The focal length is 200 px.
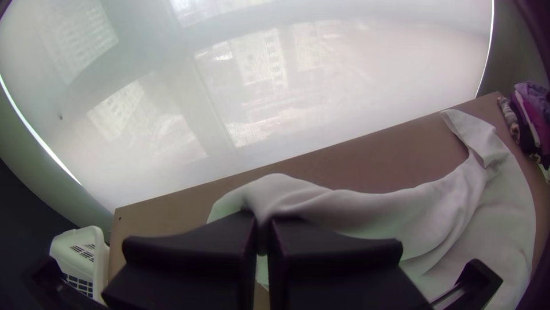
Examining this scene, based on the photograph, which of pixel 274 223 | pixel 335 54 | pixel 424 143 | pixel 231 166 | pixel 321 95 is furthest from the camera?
pixel 231 166

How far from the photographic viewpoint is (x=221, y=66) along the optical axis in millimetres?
397

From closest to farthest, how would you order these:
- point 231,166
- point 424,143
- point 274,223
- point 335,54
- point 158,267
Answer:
point 158,267, point 274,223, point 424,143, point 335,54, point 231,166

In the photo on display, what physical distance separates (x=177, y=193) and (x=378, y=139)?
1.124 ft

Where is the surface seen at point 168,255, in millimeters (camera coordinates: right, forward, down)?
(-22, 40, 23)

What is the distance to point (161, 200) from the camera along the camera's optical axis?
30.4cm

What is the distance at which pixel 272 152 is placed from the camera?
0.614 metres

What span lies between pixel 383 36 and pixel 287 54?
0.911 ft

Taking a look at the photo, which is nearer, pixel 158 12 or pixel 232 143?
pixel 158 12

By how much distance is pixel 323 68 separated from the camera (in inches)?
17.11

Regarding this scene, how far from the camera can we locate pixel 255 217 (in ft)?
0.257

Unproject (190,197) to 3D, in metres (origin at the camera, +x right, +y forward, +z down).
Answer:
(-0.112, 0.295, 0.061)

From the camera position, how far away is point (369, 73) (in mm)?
449

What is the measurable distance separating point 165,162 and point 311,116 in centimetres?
45.7

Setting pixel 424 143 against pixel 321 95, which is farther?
pixel 321 95

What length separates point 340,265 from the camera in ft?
0.136

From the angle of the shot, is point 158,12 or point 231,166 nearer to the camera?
point 158,12

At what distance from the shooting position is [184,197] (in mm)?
298

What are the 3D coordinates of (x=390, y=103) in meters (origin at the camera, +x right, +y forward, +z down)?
(0.421, 0.526, -0.181)

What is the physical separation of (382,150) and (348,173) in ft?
0.245

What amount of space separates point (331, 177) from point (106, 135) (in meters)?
0.572

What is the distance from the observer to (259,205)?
8.3cm

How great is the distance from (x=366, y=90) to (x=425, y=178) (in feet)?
1.189
